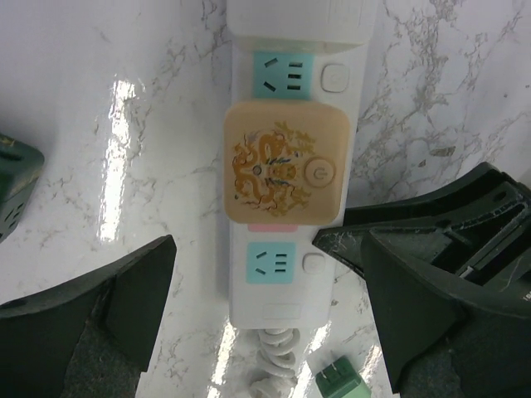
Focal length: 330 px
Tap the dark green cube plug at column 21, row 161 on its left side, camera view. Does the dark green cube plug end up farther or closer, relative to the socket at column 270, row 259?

closer

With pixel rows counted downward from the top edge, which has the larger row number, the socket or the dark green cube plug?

the socket

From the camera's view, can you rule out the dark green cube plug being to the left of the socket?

no

